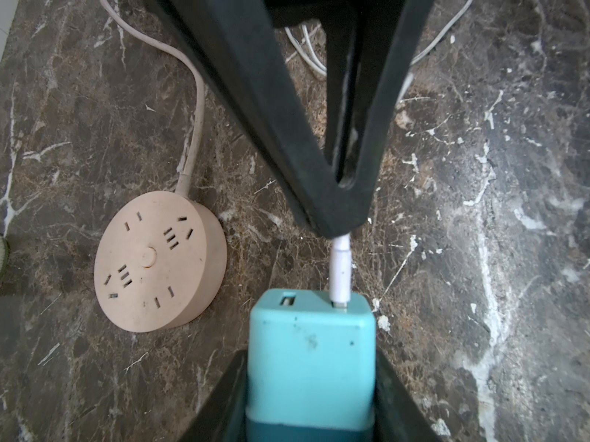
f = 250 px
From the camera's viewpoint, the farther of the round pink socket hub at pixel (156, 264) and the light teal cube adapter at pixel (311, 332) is the round pink socket hub.
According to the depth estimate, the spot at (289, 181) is 0.070 m from the camera.
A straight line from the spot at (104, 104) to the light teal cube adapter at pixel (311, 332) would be 0.345 m long.
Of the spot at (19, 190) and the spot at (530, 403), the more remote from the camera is the spot at (19, 190).
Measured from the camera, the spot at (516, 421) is 0.139 m away.
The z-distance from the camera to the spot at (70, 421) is 0.216 m.
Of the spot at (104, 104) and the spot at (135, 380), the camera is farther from the spot at (104, 104).
